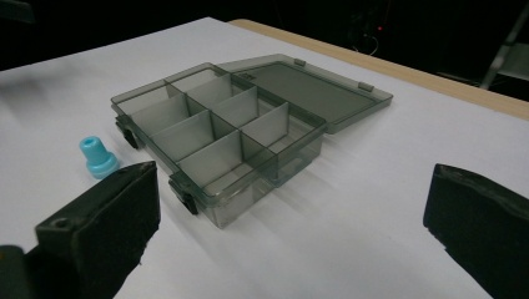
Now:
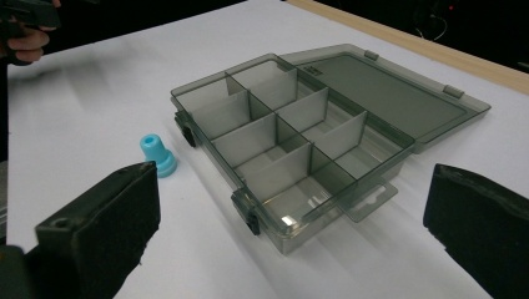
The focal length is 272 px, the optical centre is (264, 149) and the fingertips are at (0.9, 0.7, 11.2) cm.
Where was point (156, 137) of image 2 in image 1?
[96, 139]
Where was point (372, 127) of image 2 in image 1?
[294, 116]
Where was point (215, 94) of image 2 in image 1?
[155, 99]
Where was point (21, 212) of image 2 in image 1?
out of view
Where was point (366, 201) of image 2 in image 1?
[286, 173]
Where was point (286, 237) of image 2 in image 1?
[216, 205]
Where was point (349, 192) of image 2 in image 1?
[271, 166]
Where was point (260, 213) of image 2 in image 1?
[193, 191]
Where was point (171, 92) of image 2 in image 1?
[112, 100]
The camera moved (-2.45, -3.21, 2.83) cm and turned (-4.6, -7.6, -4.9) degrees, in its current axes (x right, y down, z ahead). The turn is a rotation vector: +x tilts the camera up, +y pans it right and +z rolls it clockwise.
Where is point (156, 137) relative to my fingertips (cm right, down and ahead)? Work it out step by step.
In image 1: (96, 139)
Lens distortion: small
With the camera's turn undone = (96, 139) rotated by (4.6, 7.6, 4.9) degrees = (143, 106)
Parallax in y = 106 − 137 = -31 px
Pixels from centre = 106 − 149 = -43 px
Depth = (focal length × move down − pixels from centre × move ahead) ÷ parallax = (272 × (-3.21) − (-43) × 2.83) ÷ (-31) = (-873.12 − (-121.69)) ÷ (-31) = -751.43 ÷ (-31) = 24.2 cm
Right of the camera = (x − centre x) × depth ÷ focal length = (156 − 264) × 24.2 ÷ 272 = -9.6 cm
Down from the camera = (y − centre y) × depth ÷ focal length = (137 − 149) × 24.2 ÷ 272 = -1.1 cm
Offset = (right, down, depth) − fingertips = (-9.6, -1.1, 24.2) − (0.9, 0.7, 11.2) = (-10.5, -1.8, 13.0) cm
Between the fingers? no
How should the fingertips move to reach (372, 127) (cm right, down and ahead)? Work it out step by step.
In image 1: (294, 116)
Lens distortion: small
With the camera's turn undone = (294, 116) rotated by (4.6, 7.6, 4.9) degrees = (336, 97)
Parallax in x = 336 − 372 = -36 px
Pixels from centre = 336 − 264 = 72 px
Depth = (focal length × move right − pixels from centre × move ahead) ÷ parallax = (272 × (-2.45) − 72 × 2.83) ÷ (-36) = (-666.4 − 203.76) ÷ (-36) = -870.16 ÷ (-36) = 24.2 cm
Right of the camera = (x − centre x) × depth ÷ focal length = (372 − 264) × 24.2 ÷ 272 = 9.6 cm
Down from the camera = (y − centre y) × depth ÷ focal length = (127 − 149) × 24.2 ÷ 272 = -2.0 cm
Offset = (right, down, depth) − fingertips = (9.6, -2.0, 24.2) − (0.9, 0.7, 11.2) = (8.7, -2.7, 13.0) cm
Between the fingers? no
